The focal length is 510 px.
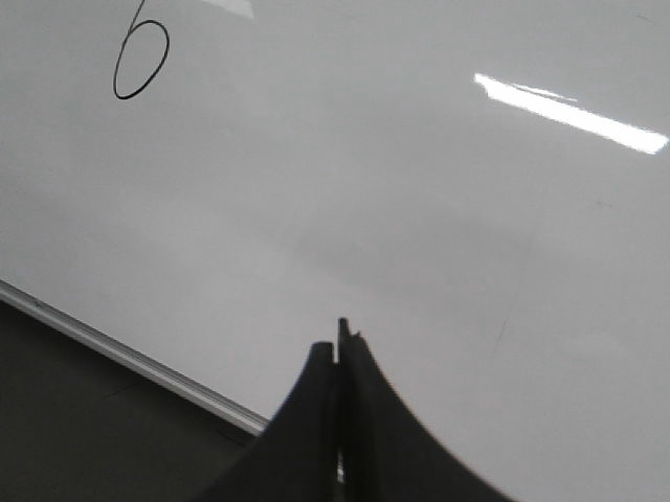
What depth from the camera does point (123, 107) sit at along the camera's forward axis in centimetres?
39.6

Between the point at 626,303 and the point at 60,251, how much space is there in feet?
1.40

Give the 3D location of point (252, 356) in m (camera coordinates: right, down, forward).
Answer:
(-0.061, 0.091, 0.401)

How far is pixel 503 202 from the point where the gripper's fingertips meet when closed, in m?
0.23

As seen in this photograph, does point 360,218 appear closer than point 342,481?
No

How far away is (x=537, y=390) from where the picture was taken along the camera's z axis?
0.34m

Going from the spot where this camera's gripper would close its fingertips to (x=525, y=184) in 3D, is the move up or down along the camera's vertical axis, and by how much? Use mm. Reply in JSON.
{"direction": "up", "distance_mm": 65}

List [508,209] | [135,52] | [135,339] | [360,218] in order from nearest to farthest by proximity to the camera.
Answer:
[508,209]
[360,218]
[135,52]
[135,339]

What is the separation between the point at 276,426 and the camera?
3.12 inches

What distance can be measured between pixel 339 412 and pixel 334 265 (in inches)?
10.92

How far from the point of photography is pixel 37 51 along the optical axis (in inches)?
16.05

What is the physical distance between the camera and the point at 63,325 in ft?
1.49

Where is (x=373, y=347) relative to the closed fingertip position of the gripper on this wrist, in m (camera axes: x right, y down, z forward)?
(0.027, 0.046, 0.251)

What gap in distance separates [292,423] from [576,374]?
0.30 m

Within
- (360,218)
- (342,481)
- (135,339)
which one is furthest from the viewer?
(135,339)

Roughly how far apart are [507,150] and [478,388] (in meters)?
0.16

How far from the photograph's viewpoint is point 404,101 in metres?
0.33

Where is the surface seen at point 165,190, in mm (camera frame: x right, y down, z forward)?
(-127, -37, 398)

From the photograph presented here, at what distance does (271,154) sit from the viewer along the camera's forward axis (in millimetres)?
364

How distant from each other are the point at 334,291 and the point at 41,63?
11.51 inches

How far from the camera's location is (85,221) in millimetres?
426

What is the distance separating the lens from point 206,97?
0.37 m

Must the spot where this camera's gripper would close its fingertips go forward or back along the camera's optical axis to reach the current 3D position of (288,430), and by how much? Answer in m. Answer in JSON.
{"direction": "back", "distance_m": 0.038}

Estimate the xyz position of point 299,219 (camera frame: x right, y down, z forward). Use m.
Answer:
(-0.023, -0.014, 0.366)

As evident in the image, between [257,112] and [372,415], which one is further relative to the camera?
[257,112]

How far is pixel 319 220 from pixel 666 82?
218mm

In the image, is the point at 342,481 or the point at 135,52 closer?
the point at 342,481
